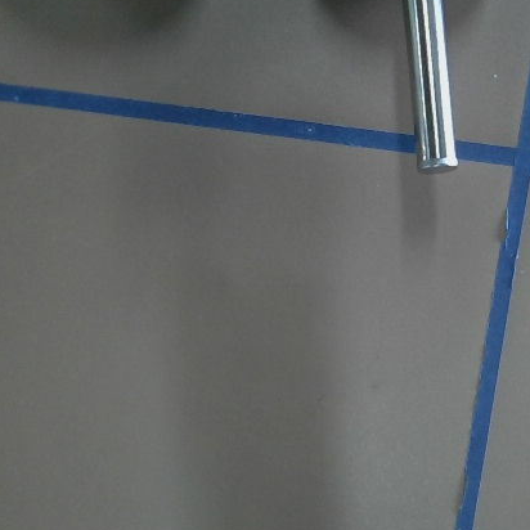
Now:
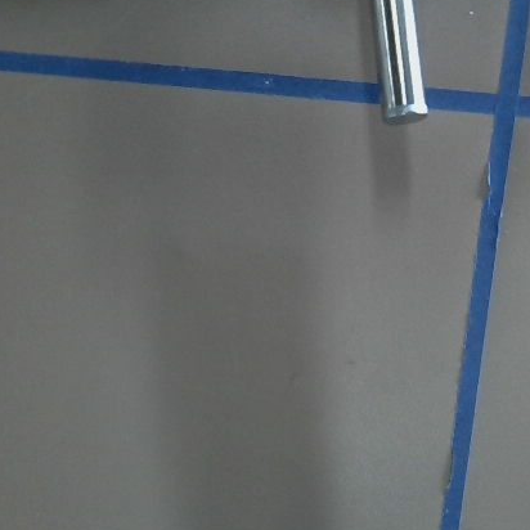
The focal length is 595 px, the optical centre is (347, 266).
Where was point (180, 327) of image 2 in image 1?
[218, 347]
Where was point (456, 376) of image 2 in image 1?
[471, 403]
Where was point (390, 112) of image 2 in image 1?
[424, 163]
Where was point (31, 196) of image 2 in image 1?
[89, 222]
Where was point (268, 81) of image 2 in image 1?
[311, 129]
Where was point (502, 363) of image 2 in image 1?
[514, 392]
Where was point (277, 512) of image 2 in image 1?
[299, 526]
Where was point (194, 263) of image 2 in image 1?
[235, 289]
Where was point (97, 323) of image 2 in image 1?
[141, 341]
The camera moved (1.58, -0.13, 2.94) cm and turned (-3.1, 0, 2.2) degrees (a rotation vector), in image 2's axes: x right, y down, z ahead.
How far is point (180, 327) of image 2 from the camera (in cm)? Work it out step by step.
In image 1: (218, 347)
Lens distortion: small
With the camera's turn undone = (218, 347) rotated by (3.1, 0, -2.2) degrees = (221, 319)
Disparity in x = 221 − 180 = 41 px
Pixels from centre = 221 − 347 = -126 px
Depth = (focal length × move right − pixels from centre × move ahead) ÷ disparity = (595 × 1.58 − (-126) × 2.94) ÷ 41 = (940.1 − (-370.44)) ÷ 41 = 1310.54 ÷ 41 = 32.0 cm
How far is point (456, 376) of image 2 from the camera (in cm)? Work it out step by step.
In image 1: (471, 403)
Lens distortion: small
With the camera's turn undone = (471, 403) rotated by (3.1, 0, -2.2) degrees = (474, 365)
Disparity in x = 474 − 456 = 18 px
Pixels from centre = 474 − 347 = 127 px
Depth = (focal length × move right − pixels from centre × move ahead) ÷ disparity = (595 × 1.58 − 127 × 2.94) ÷ 18 = (940.1 − 373.38) ÷ 18 = 566.72 ÷ 18 = 31.5 cm
